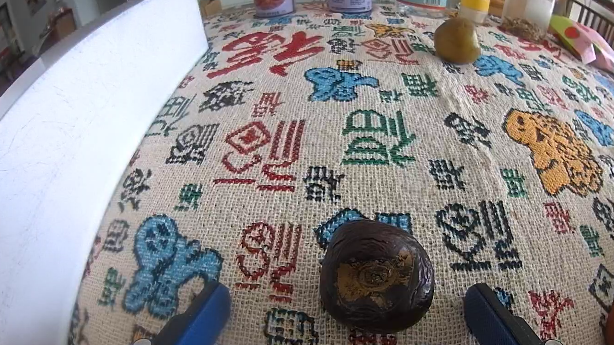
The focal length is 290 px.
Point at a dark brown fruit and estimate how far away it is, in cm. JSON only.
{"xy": [377, 277], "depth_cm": 8.9}
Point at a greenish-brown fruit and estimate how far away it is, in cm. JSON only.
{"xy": [456, 40], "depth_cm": 21.0}
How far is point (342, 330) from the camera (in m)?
0.101
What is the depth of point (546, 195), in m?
0.138
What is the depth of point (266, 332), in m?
0.101
